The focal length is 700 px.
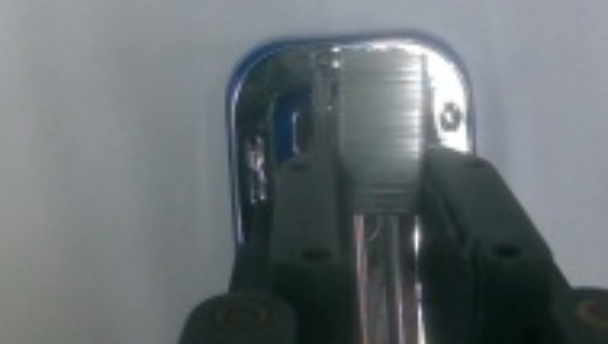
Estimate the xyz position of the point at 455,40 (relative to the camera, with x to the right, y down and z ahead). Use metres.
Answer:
(0.037, -0.032, 0.169)

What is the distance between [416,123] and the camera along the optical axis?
4.23 inches

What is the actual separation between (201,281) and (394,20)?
0.262 feet

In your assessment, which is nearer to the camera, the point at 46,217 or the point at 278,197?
the point at 278,197

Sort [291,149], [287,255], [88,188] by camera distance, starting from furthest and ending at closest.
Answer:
[88,188], [291,149], [287,255]

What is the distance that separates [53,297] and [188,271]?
0.035 metres

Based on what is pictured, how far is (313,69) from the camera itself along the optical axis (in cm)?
15.0

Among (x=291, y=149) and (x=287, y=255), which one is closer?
(x=287, y=255)

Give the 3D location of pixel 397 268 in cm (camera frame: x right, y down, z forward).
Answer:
(1.6, 1.6, 11.8)

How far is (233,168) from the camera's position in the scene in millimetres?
168

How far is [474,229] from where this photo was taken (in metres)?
0.082

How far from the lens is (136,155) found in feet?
0.571

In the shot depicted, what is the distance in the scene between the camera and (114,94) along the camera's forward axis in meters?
0.174

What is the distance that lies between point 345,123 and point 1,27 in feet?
0.354

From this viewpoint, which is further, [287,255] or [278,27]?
[278,27]

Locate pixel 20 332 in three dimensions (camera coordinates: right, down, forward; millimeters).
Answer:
(-71, 40, 177)

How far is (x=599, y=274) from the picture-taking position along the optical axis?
0.559ft

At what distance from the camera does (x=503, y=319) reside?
76 millimetres

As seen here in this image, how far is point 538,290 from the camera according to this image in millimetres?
75

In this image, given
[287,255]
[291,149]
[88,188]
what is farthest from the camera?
[88,188]

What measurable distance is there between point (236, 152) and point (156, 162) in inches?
1.04

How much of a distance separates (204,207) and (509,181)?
0.075 meters

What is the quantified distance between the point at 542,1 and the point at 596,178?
0.148ft
